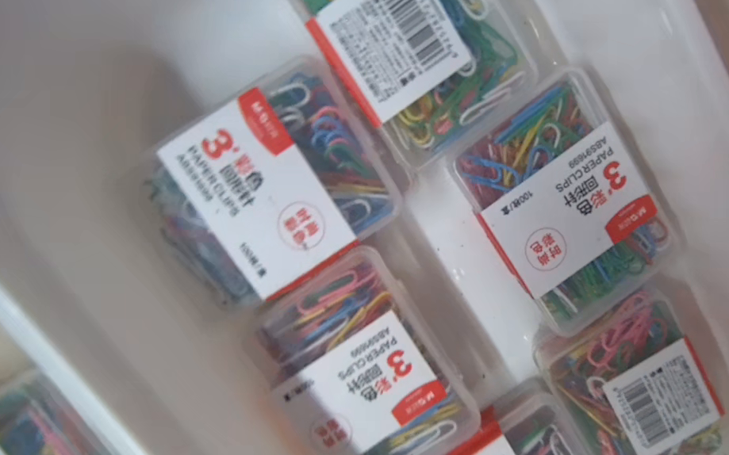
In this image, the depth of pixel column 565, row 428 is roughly one hundred seventy-nine millimetres.
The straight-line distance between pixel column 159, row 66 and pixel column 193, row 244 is fifty-seven millimetres.
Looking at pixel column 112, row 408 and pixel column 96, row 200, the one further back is pixel column 96, row 200.
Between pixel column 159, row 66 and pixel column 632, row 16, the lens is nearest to pixel column 632, row 16.
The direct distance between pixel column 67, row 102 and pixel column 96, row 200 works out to twenty-seven millimetres.
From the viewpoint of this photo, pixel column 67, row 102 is one hundred seventy-five millimetres away.
